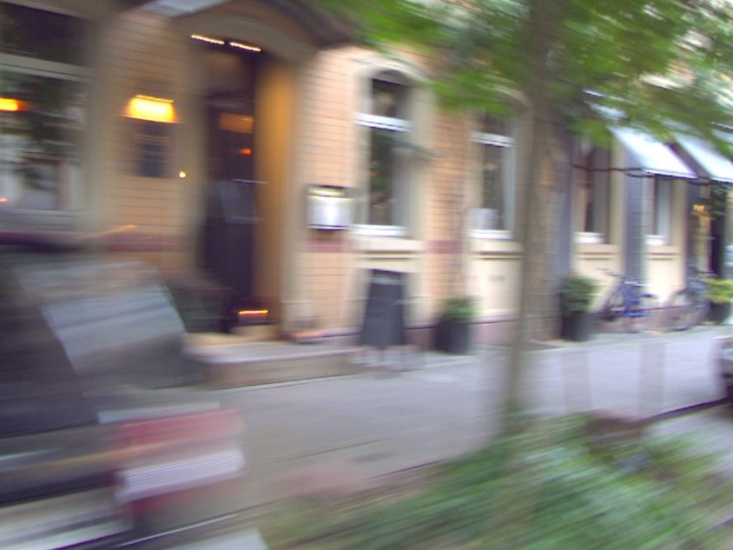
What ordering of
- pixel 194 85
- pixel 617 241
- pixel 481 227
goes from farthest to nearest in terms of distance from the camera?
pixel 617 241
pixel 481 227
pixel 194 85

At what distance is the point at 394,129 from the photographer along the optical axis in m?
10.2

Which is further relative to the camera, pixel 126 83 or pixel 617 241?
pixel 617 241

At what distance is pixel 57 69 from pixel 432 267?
205 inches

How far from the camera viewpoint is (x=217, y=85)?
8338 mm

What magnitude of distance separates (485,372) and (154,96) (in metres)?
4.13

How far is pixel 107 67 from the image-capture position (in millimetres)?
6966

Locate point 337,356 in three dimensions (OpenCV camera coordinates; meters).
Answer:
(-0.29, 0.73, 8.23)

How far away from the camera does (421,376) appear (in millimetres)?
8382

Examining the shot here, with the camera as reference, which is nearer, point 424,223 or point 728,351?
point 728,351

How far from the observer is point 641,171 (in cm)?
1420

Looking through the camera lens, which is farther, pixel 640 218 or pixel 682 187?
pixel 682 187

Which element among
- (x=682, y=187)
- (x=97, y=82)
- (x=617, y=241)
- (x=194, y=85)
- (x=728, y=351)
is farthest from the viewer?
(x=682, y=187)

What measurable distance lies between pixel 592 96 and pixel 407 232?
363 cm

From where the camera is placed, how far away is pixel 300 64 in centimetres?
872

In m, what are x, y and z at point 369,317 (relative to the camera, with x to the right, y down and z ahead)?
(0.00, 0.40, 8.65)

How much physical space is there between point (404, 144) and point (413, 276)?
1.48m

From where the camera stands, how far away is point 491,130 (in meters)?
10.7

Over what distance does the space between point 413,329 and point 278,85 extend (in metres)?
3.14

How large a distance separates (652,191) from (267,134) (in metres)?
7.82

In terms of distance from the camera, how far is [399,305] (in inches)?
339

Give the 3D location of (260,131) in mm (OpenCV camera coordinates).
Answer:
(-1104, -1453, 8991)

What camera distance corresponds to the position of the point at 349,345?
337 inches
